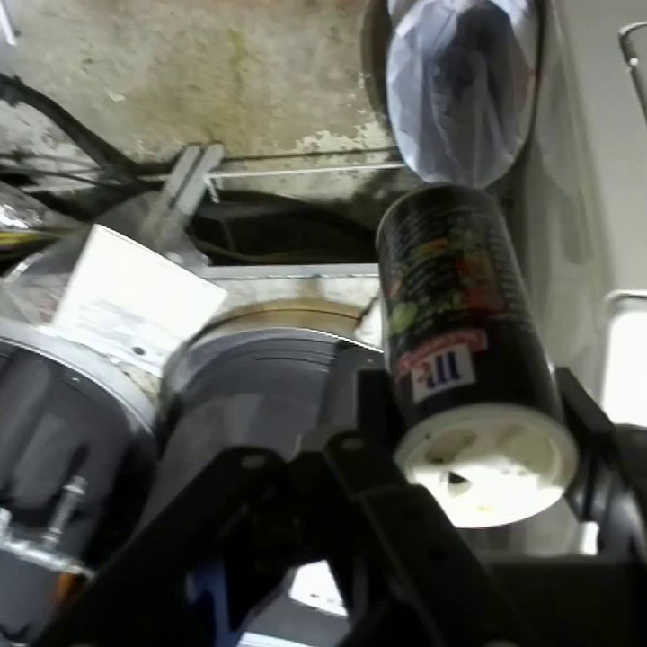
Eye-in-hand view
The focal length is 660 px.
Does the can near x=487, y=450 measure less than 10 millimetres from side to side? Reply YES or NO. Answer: NO.
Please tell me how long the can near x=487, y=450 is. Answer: ~9.3 centimetres.
